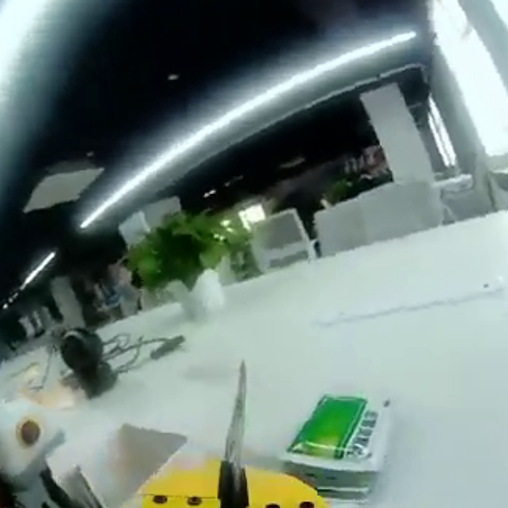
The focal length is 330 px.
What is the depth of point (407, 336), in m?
0.36
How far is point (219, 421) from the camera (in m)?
0.35
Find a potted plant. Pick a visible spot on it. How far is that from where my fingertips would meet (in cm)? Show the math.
Where the fingertips would meet: at (273, 439), depth ≈ 12.8 cm
Potted plant: at (175, 260), depth ≈ 89.1 cm
Forward = object depth - fingertip depth = 89.1 - 12.8 = 76.3 cm
Right of the fingertips ≈ -20.5 cm
Down from the fingertips ≈ -17.8 cm
Straight-line distance = sqrt(forward^2 + right^2 + down^2) = sqrt(76.3^2 + (-20.5)^2 + (-17.8)^2) = 81.0 cm
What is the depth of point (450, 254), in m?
0.57
